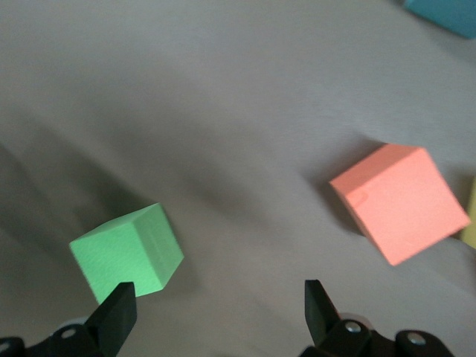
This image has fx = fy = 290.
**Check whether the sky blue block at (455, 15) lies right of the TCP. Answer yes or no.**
Yes.

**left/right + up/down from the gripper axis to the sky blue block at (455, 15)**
167 mm to the right and 172 mm up.

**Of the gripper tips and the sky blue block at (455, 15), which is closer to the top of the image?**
The sky blue block at (455, 15).

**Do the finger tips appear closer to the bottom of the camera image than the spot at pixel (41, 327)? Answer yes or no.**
No.

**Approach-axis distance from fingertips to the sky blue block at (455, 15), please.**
Approx. 61 mm.

